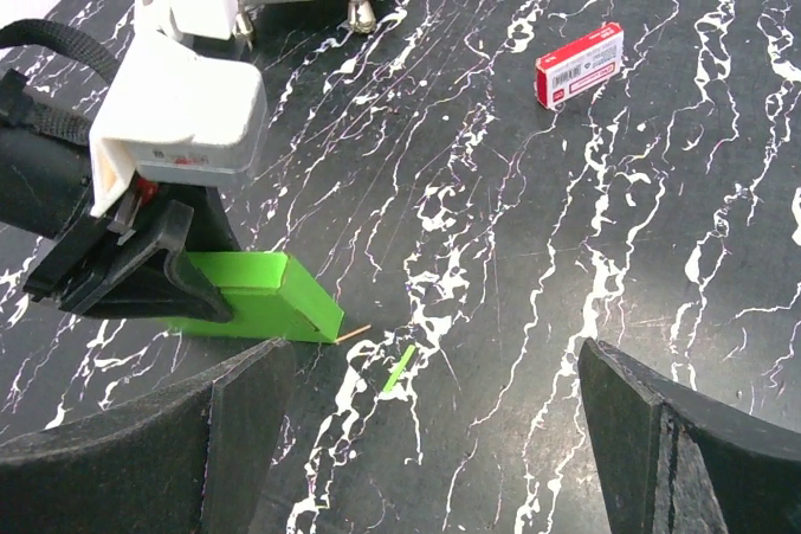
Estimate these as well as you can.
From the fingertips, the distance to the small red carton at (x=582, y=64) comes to 32 cm.
